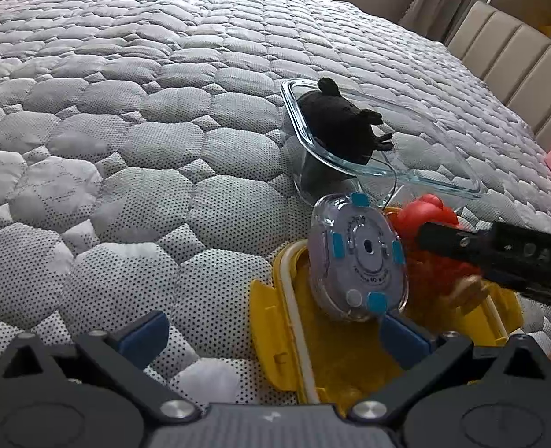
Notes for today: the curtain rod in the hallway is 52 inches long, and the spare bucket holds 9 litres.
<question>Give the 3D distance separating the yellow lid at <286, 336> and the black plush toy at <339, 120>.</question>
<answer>16.1 centimetres</answer>
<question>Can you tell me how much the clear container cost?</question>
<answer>I can't tell what it cost from this photo.</answer>
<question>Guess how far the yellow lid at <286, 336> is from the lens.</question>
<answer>17.6 centimetres</answer>
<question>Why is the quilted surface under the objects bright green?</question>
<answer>It isn't green; it's grey.</answer>
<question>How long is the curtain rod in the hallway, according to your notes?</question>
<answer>The notes say the hallway curtain rod is 52 inches long.</answer>
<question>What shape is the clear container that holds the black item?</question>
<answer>It is roughly rectangular with rounded corners.</answer>
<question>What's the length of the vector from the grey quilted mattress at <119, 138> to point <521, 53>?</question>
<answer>129.0 centimetres</answer>
